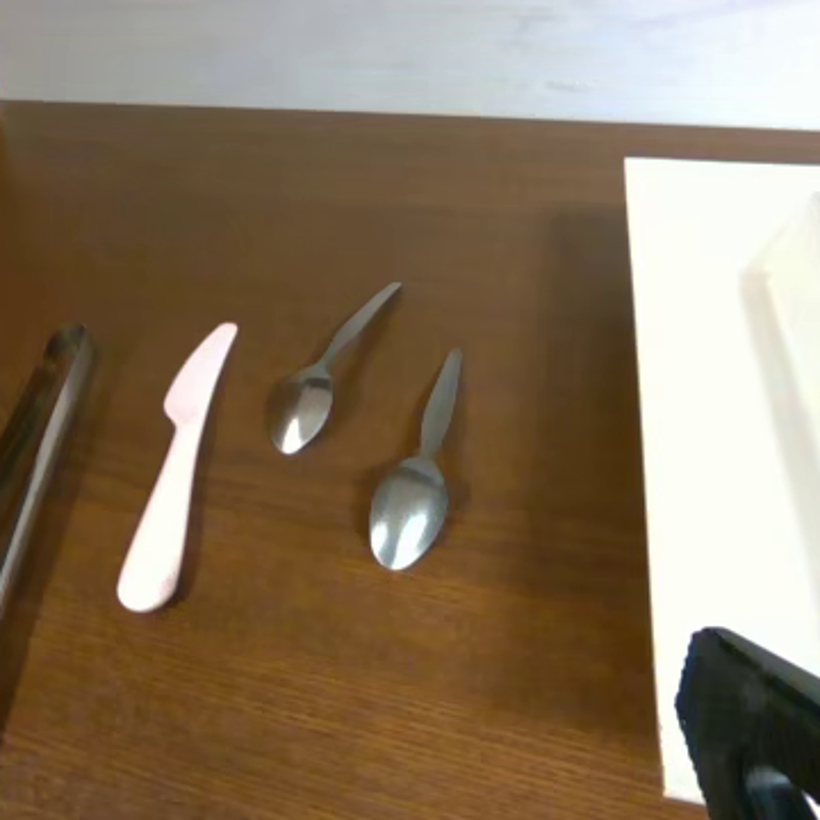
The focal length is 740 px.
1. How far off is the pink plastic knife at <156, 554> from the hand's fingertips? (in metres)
0.19 m
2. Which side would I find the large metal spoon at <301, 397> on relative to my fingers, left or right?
left
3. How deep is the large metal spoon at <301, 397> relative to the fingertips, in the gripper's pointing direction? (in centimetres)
23 cm
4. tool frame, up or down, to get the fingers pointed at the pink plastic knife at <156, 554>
down
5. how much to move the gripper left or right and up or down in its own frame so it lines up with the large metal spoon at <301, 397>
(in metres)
left 0.02 m, then down 0.07 m
